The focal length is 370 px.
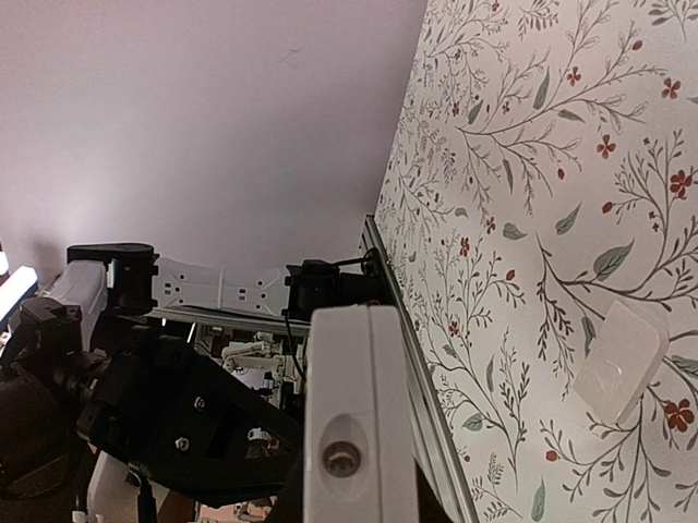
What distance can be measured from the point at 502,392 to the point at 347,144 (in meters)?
0.542

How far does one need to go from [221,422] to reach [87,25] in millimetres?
756

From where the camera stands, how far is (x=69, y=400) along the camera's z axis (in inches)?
6.74

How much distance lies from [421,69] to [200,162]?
439 millimetres

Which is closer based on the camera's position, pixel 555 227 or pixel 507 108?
pixel 555 227

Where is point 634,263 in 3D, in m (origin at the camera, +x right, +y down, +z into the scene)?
(0.142, 0.001, 0.150)

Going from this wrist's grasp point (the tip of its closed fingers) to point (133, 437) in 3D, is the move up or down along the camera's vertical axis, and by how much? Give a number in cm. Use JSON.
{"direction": "down", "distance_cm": 2.9}

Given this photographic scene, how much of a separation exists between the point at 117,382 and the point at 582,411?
236 millimetres

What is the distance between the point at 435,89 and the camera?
1.472 feet

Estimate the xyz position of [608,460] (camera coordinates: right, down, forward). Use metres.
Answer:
(0.131, 0.102, 0.140)

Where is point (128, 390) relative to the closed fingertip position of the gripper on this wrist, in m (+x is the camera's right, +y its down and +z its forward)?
(-0.101, 0.006, 0.046)

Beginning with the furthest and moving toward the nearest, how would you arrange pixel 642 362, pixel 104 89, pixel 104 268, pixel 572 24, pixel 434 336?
1. pixel 104 89
2. pixel 104 268
3. pixel 434 336
4. pixel 572 24
5. pixel 642 362

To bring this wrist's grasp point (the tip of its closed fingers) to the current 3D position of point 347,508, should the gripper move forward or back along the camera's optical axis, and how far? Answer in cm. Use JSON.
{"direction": "back", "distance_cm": 5.1}

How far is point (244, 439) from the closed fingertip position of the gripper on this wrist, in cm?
9.4

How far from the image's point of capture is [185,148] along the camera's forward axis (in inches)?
25.42

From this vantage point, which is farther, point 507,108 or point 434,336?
point 434,336

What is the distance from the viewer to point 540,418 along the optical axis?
0.655ft

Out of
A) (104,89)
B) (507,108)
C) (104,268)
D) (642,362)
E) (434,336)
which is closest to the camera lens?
(642,362)

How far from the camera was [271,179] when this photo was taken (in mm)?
696

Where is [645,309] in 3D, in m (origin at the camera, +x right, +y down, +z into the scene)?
(0.141, 0.024, 0.139)

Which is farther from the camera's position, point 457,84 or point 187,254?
point 187,254

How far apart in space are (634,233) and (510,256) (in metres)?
0.115

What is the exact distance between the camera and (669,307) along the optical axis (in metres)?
0.125

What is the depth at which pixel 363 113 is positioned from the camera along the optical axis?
645 mm

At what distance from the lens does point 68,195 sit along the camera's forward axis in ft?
2.141

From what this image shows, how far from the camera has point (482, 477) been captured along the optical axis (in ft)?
0.798

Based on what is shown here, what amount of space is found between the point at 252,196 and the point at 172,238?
0.204m
